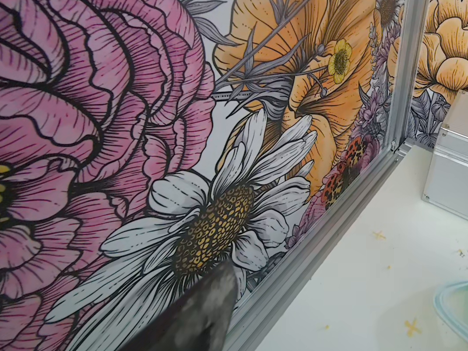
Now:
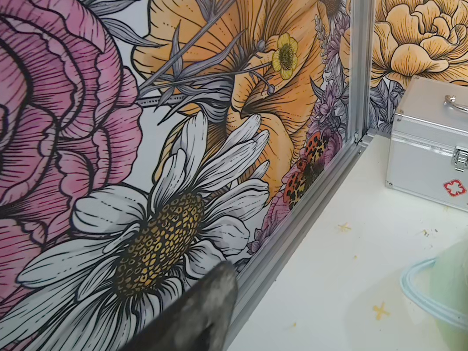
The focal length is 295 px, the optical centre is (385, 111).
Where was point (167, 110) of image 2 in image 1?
[235, 105]
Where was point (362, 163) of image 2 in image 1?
[399, 173]
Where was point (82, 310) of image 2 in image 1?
[145, 283]
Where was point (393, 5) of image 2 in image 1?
[445, 18]
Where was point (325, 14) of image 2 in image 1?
[379, 22]
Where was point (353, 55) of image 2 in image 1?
[399, 64]
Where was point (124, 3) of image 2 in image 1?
[213, 4]
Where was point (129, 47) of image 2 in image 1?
[212, 44]
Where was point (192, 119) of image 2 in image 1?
[255, 115]
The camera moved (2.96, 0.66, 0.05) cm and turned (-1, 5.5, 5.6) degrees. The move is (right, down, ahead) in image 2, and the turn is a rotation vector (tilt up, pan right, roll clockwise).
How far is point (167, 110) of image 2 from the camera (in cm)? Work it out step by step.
Same point in image 1: (235, 105)
Lens distortion: small
Corrected for the turn = (235, 105) rotated by (1, -5.5, -5.6) degrees = (197, 116)
Disparity in x = 197 - 167 = 30 px
Pixels from centre = 197 - 385 = -188 px
Depth = (focal length * move right - pixels from centre * move ahead) / disparity = (295 * 2.96 - (-188) * 0.05) / 30 = (873.2 - (-9.4)) / 30 = 882.6 / 30 = 29.4 cm
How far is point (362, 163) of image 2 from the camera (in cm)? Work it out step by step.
Same point in image 1: (399, 173)
Lens distortion: small
Corrected for the turn = (399, 173) rotated by (1, -5.5, -5.6) degrees = (376, 167)
Disparity in x = 376 - 362 = 14 px
Pixels from centre = 376 - 385 = -9 px
Depth = (focal length * move right - pixels from centre * move ahead) / disparity = (295 * 2.96 - (-9) * 0.05) / 14 = (873.2 - (-0.45)) / 14 = 873.65 / 14 = 62.4 cm
